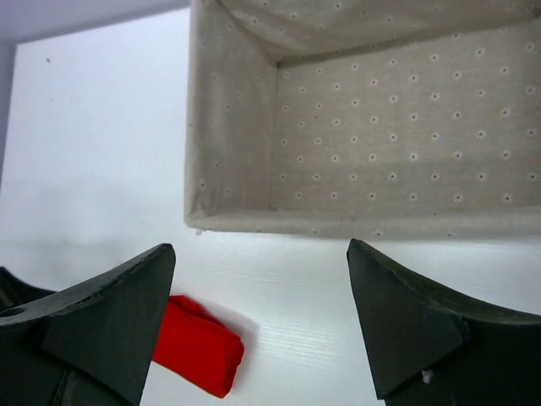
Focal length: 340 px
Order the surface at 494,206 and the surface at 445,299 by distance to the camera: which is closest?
surface at 445,299
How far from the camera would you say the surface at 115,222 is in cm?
56.9
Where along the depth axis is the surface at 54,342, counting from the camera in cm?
6.8
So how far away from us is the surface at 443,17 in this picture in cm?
36.0
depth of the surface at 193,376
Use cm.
43.4
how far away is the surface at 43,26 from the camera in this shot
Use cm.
70.0
